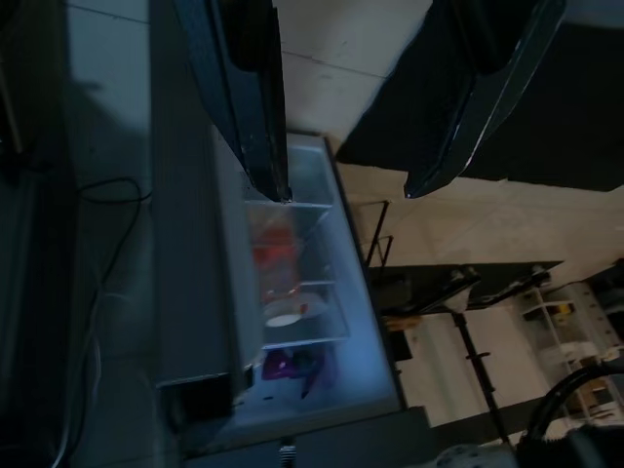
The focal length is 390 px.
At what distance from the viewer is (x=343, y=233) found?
1.18 metres

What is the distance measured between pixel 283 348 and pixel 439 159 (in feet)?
3.39

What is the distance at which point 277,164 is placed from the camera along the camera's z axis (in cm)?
9.1

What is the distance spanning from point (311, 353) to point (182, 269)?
0.86 meters

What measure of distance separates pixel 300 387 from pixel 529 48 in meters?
1.19

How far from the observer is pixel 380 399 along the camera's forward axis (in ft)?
3.17

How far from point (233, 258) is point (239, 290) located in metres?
0.03

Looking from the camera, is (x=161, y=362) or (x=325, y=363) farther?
(x=325, y=363)

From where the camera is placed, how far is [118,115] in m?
1.07

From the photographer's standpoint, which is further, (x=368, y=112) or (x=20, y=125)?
(x=368, y=112)

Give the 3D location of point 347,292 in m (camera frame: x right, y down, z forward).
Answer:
(0.119, 0.144, 1.154)

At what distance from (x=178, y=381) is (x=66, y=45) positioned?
923 millimetres

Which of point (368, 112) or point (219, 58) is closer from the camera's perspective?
point (219, 58)

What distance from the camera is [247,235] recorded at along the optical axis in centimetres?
40.7

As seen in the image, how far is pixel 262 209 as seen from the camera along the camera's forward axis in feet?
1.55

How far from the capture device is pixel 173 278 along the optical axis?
12.55 inches

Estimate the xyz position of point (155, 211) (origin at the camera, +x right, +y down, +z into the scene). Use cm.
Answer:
(-13.3, -2.9, 34.3)

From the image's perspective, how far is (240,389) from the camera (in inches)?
11.75

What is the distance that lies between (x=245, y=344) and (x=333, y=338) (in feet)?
2.64

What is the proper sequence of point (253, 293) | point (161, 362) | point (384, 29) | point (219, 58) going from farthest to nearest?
point (384, 29) > point (253, 293) > point (161, 362) > point (219, 58)

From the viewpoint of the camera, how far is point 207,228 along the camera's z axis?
13.73 inches

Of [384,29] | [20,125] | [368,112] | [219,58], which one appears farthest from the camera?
[368,112]

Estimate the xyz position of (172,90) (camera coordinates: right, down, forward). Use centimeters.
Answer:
(-14.2, -16.3, 41.3)
